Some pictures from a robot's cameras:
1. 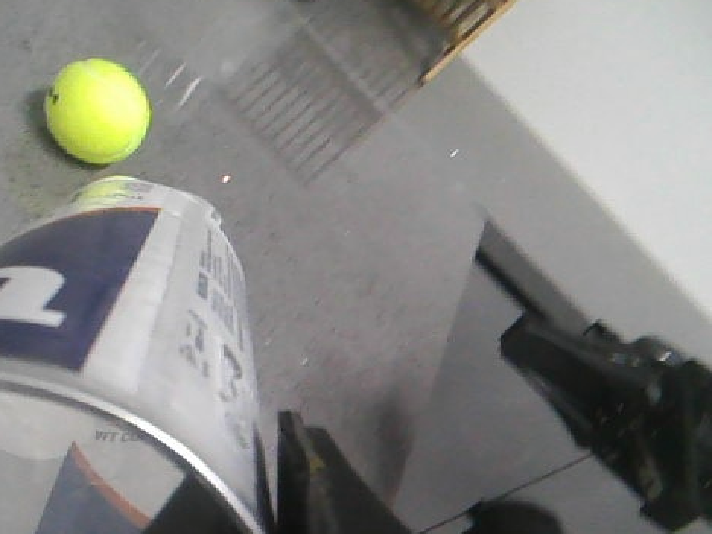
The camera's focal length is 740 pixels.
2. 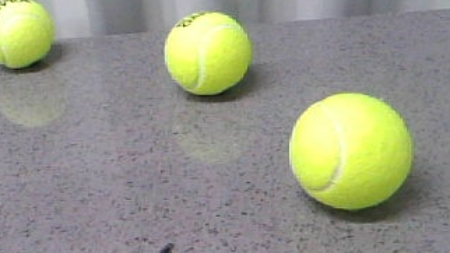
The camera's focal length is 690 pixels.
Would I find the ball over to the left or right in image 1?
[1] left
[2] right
1
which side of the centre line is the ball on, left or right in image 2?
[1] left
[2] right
2
